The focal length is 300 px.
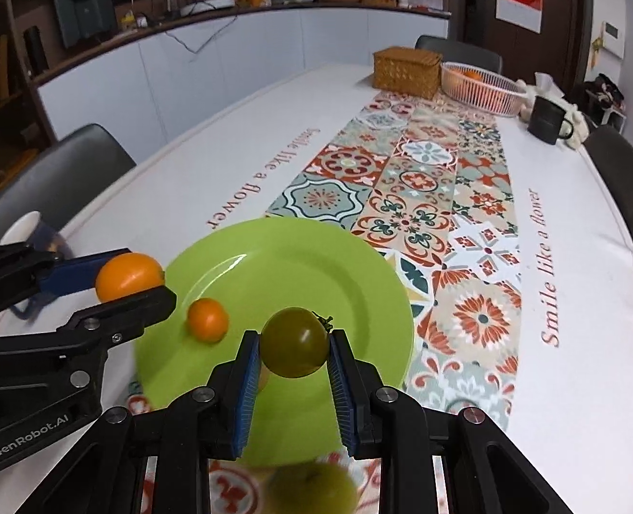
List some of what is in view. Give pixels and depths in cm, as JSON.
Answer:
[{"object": "plate", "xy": [338, 265], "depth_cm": 25.9}, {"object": "olive-green tomato", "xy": [296, 342], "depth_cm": 10.2}]

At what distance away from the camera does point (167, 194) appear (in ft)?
1.22

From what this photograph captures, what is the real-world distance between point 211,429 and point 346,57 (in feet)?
6.34

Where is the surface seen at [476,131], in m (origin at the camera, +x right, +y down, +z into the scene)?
(0.328, -0.252, 0.498)

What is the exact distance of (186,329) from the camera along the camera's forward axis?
0.731 feet

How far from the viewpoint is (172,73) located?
86.4cm

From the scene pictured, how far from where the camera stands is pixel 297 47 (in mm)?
1480

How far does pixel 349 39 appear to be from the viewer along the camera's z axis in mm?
1412

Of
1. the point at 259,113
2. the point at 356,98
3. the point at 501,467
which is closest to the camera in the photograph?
the point at 501,467

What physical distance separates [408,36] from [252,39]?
33.87 inches

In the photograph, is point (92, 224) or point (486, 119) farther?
point (486, 119)

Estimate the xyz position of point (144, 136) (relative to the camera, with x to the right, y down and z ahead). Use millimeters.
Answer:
(-618, -443, 883)

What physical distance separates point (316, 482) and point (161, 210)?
35.0 cm

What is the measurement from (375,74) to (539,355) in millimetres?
688

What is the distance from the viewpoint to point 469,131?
1.622 ft

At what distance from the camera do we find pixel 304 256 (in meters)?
0.27

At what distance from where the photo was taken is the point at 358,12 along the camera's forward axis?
4.165 ft

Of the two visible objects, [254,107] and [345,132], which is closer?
[345,132]
